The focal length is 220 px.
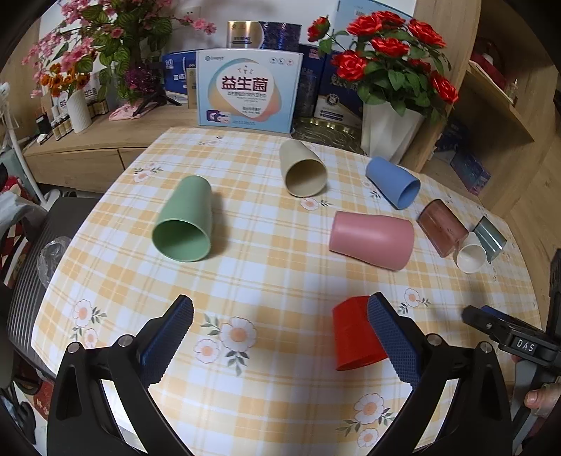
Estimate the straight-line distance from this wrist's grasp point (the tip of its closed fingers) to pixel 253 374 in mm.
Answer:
125

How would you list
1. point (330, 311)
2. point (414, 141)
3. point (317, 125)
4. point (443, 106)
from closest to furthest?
1. point (330, 311)
2. point (443, 106)
3. point (414, 141)
4. point (317, 125)

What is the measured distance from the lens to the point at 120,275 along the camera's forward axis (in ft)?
0.74

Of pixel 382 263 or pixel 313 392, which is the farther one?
pixel 382 263

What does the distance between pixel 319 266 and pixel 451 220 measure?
0.26 meters

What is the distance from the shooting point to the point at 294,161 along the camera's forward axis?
31.0 centimetres

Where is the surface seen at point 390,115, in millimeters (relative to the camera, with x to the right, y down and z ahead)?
(260, -275, 401)

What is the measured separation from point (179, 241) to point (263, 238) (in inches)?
4.45

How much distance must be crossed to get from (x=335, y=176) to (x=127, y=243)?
387 millimetres

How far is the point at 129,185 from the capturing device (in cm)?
33.0

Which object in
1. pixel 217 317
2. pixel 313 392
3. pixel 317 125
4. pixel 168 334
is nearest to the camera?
pixel 168 334

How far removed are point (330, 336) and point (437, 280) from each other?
21.9cm

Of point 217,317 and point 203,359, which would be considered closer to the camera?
point 203,359

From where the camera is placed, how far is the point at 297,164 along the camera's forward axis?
15.41 inches

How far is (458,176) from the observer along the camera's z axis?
2.109 ft

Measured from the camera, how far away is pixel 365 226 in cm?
25.5

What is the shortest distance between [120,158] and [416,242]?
84.1cm

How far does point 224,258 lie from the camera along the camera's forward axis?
0.27m

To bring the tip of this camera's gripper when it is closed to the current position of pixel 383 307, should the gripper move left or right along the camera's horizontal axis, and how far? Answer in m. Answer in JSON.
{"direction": "right", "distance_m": 0.051}

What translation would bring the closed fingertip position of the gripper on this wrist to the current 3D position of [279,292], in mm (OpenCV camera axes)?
(1, 35, 118)

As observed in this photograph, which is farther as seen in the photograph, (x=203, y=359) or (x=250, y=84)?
(x=250, y=84)

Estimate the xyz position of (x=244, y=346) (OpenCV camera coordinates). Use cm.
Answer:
(-3.6, 11.9, 20.3)

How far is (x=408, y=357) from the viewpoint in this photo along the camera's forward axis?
0.06 m

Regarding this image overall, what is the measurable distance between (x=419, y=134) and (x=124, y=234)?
0.69m

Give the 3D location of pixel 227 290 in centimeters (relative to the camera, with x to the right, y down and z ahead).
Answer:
(-6.0, 6.7, 24.1)

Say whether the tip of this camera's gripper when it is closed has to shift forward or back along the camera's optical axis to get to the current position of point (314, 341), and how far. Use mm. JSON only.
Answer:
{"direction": "forward", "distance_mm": 85}

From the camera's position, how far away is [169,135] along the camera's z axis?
0.46m
